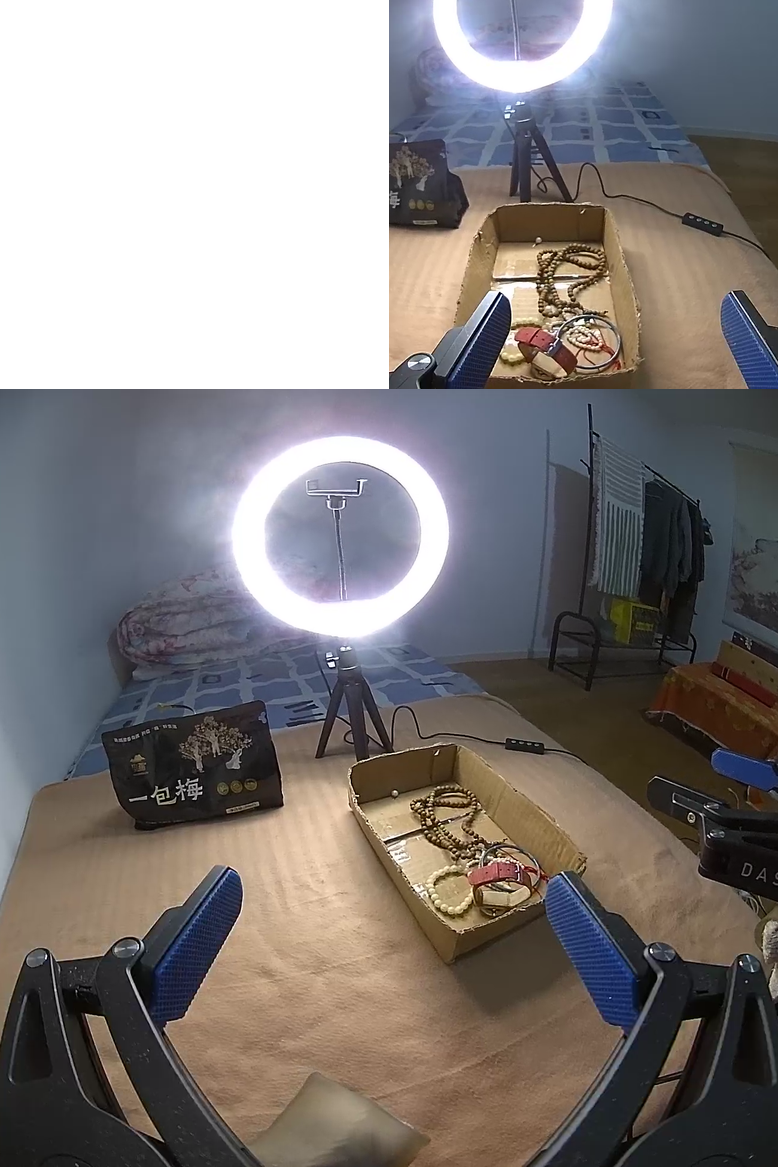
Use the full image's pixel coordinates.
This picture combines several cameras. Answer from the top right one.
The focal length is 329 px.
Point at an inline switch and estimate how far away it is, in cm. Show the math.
Position in the image: (703, 222)
Endpoints: (681, 216), (722, 231)
Apparent span = sqrt((722 - 681)**2 + (231 - 216)**2) = 44 px
Real span ~ 7.3 cm
Depth = focal length * real span / apparent span = 329 * 7.3 / 44 = 54.6 cm
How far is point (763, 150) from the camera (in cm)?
177.3
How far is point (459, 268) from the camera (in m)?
0.417
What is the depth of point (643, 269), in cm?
44.5
